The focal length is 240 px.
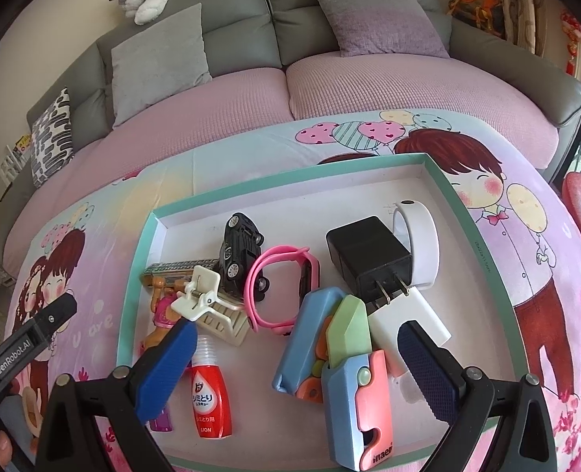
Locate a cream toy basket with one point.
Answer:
(220,310)

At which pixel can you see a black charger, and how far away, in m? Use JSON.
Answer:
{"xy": [369, 259], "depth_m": 0.135}

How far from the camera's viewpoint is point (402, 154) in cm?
20.3

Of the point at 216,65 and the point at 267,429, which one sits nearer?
the point at 267,429

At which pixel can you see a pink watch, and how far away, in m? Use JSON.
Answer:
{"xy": [279, 287], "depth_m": 0.181}

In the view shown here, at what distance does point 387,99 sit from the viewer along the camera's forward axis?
0.371m

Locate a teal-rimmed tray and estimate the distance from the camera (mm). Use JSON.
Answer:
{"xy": [466, 218], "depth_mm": 157}

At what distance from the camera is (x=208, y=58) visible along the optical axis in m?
0.650

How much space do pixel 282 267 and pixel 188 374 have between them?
116 millimetres

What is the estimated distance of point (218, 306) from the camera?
167mm

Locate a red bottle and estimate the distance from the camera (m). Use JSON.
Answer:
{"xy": [210, 397], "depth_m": 0.124}

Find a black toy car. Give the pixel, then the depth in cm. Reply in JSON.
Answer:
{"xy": [238, 248], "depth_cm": 17.5}

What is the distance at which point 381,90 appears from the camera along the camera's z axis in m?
0.382

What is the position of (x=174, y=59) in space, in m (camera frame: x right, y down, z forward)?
(-0.386, -0.595, 0.578)

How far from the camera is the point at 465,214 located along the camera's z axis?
0.157 m

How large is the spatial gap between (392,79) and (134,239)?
0.549 m

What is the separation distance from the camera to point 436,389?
2.43 inches

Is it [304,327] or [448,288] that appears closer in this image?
[304,327]

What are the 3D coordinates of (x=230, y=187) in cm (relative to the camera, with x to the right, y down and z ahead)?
(-5.7, -4.6, 22.3)

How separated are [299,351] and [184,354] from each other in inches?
2.38

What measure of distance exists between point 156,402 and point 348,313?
0.104 meters

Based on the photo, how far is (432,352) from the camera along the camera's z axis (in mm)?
72
